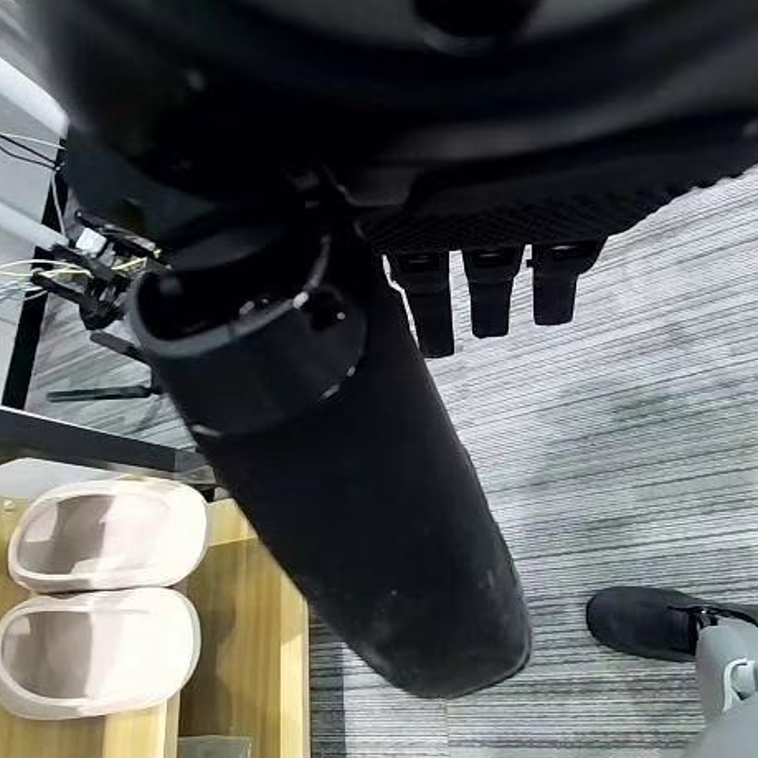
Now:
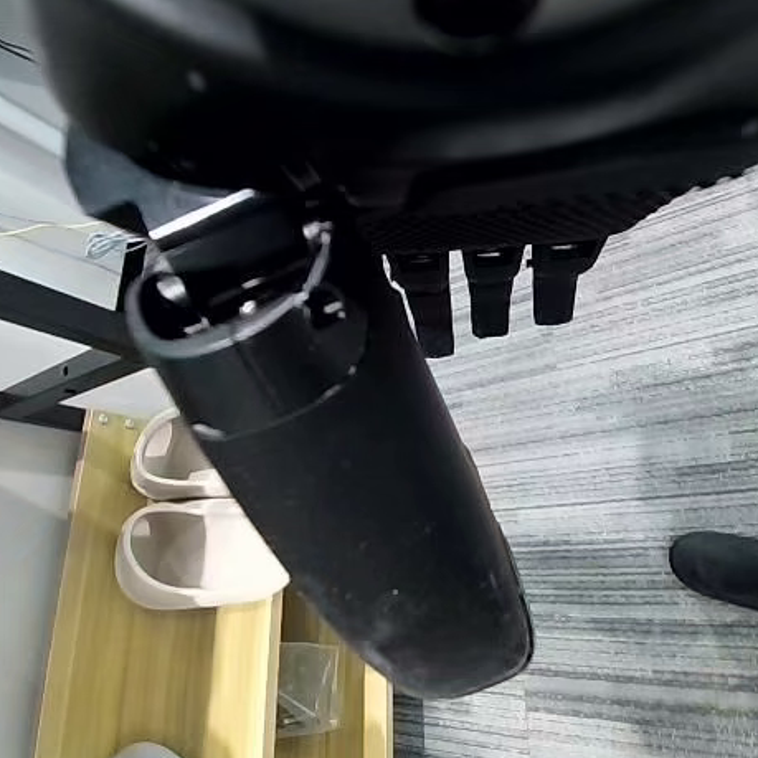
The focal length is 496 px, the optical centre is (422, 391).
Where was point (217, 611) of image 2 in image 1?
[105, 721]
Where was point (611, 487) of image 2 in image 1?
[528, 544]
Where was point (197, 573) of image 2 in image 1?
[81, 680]
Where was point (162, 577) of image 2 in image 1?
[41, 687]
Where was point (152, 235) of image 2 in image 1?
on the gripper
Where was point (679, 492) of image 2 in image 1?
[590, 547]
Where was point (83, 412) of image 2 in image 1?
out of view
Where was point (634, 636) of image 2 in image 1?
[555, 698]
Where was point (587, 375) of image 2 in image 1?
[502, 432]
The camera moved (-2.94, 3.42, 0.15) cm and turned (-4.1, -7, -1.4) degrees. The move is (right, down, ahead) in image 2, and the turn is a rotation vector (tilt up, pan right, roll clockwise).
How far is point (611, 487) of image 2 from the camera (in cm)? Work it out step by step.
In image 1: (528, 544)
Lens distortion: small
Corrected for the turn = (528, 544) rotated by (4.1, 7, 1.4) degrees = (587, 514)
Disparity in y = 514 - 487 = 27 px
Pixels from centre = 514 - 391 = 123 px
Depth = (focal length · move down - pixels from centre · move ahead) / disparity = (496 · 3.42 - 123 · 0.15) / 27 = (1696.32 - 18.45) / 27 = 1677.87 / 27 = 62.1 cm
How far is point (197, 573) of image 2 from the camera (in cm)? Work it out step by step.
In image 1: (81, 680)
Lens distortion: small
Corrected for the turn = (81, 680) rotated by (4.1, 7, 1.4) degrees = (168, 610)
Disparity in y = 610 - 573 = 37 px
Pixels from centre = 610 - 391 = 219 px
Depth = (focal length · move down - pixels from centre · move ahead) / disparity = (496 · 3.42 - 219 · 0.15) / 37 = (1696.32 - 32.85) / 37 = 1663.47 / 37 = 45.0 cm
